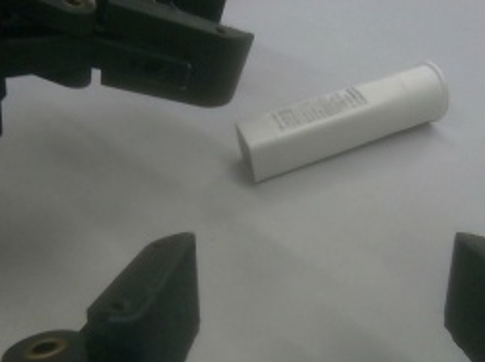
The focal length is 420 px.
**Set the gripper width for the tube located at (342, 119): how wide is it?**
2.4 centimetres

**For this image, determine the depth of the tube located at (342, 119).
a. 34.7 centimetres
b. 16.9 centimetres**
b

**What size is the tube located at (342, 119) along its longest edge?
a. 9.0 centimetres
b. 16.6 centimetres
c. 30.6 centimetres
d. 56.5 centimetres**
a

